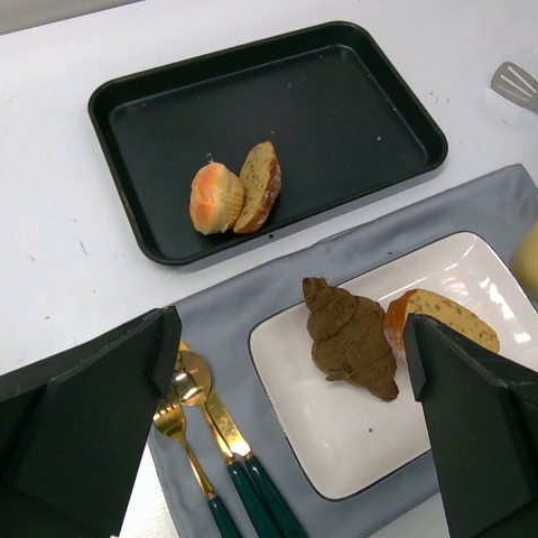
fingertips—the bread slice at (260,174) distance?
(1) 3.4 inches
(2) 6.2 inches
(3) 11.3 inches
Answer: 3
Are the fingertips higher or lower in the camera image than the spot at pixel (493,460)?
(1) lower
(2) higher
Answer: 2
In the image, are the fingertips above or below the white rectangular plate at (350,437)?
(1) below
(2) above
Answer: 2
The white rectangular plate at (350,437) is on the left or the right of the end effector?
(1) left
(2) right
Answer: 2
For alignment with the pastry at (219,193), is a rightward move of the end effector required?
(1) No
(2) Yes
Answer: 1
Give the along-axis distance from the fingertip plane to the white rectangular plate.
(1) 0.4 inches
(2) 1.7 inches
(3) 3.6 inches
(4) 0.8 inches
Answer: 2
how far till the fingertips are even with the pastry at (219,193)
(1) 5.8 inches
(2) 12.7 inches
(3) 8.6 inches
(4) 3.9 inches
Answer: 3
